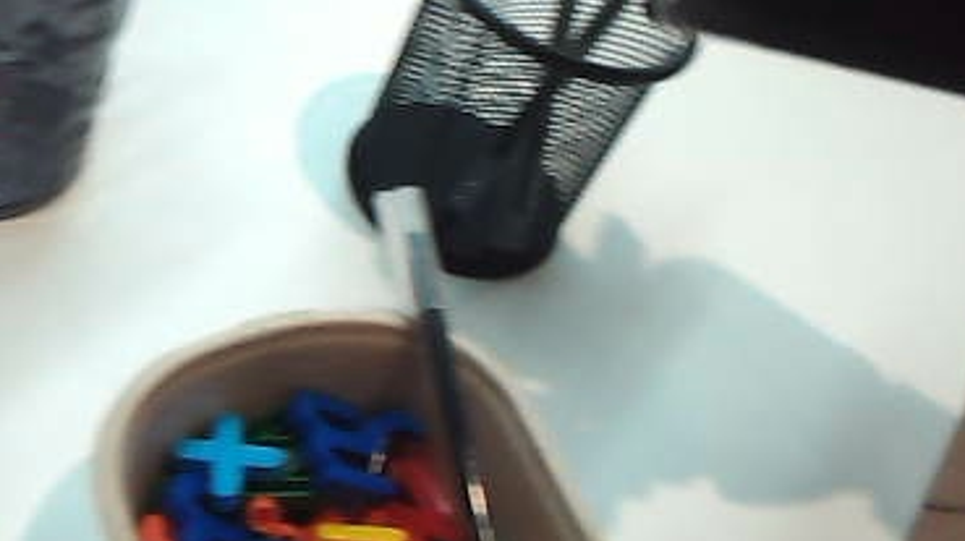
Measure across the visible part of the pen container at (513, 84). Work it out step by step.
Actual size: about 7.4 cm
Opposite edges: (417, 15), (607, 149)
Size in pixels = sqrt((607 - 417)^2 + (149 - 15)^2) = 232 px
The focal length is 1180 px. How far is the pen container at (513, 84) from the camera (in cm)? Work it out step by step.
Distance = focal length * actual size / size in pixels = 1180 * 7.4 / 232 = 37.6 cm
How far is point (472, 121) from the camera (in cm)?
36.3
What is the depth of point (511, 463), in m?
0.306
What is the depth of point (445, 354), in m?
0.306
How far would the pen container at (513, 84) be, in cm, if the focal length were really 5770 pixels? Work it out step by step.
Distance = focal length * actual size / size in pixels = 5770 * 7.4 / 232 = 184.0 cm
